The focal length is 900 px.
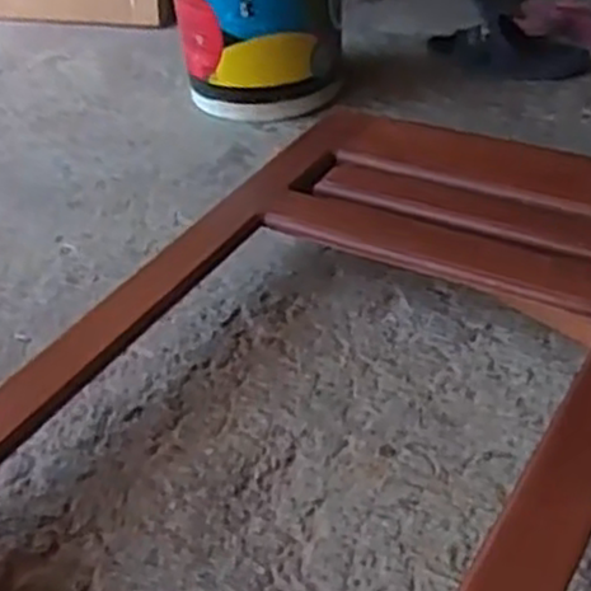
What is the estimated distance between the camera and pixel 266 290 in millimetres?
1180

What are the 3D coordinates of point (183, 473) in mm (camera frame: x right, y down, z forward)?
(-119, 190, 943)

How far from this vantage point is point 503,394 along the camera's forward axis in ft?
3.28

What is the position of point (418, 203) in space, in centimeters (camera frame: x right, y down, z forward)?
(15.8, -11.4, 118.2)

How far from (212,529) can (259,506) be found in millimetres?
54

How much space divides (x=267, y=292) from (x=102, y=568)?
1.468 feet

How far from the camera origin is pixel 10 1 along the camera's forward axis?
1.95 metres

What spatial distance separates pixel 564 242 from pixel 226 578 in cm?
56.3

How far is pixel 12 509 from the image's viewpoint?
91.5 centimetres

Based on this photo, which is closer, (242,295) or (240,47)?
(242,295)

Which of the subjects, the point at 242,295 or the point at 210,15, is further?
the point at 210,15

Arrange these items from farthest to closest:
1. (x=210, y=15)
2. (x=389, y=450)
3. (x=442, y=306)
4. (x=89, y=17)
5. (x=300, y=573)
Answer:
1. (x=89, y=17)
2. (x=210, y=15)
3. (x=442, y=306)
4. (x=389, y=450)
5. (x=300, y=573)

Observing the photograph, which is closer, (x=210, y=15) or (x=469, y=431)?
(x=469, y=431)

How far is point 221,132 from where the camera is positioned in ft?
5.03

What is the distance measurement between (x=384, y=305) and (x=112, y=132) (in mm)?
666

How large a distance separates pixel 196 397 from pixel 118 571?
0.24 metres

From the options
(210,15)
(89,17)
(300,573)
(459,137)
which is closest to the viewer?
(300,573)

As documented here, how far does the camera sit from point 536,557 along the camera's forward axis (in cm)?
70.9

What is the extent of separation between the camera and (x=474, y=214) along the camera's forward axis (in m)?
1.16

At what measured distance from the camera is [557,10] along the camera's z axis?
188.0 cm

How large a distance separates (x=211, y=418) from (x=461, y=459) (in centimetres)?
27.9

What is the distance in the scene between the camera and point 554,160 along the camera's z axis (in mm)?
1222

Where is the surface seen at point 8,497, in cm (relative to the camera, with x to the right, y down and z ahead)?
(-30.0, 21.2, 92.6)
